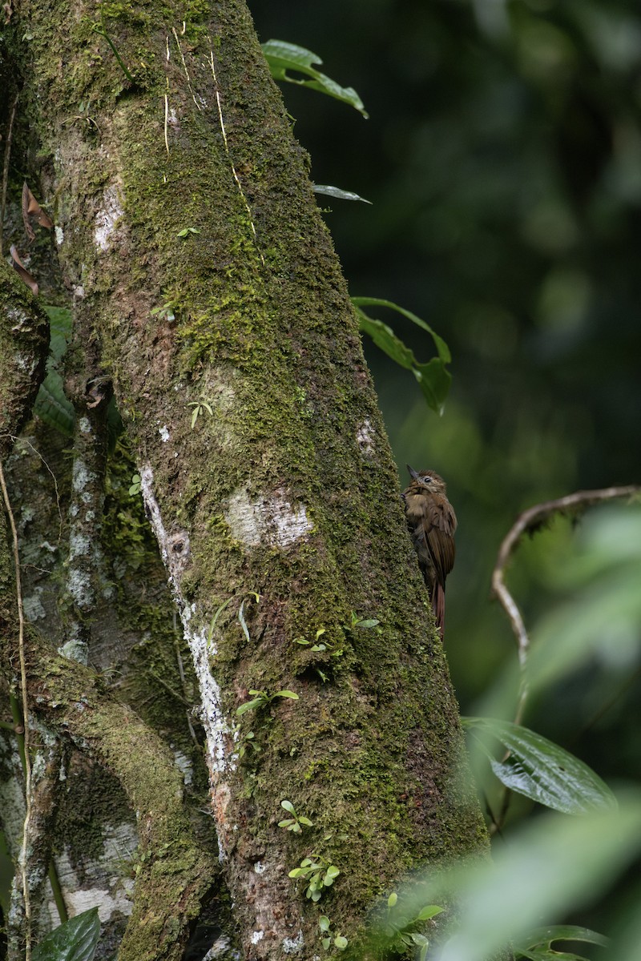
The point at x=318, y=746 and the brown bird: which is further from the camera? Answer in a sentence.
The brown bird lies farther out.
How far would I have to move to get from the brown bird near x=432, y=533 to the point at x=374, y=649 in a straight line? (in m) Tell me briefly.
Around 0.640 m, point to point.
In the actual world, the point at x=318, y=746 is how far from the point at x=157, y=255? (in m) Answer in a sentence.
That's roughly 0.289 m.
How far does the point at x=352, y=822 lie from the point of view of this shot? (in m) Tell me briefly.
Around 0.698 m.
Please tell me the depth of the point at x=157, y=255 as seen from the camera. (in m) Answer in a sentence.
It's roughly 0.795 m from the lens.
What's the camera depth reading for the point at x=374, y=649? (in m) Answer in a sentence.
I'd say 0.756 m.
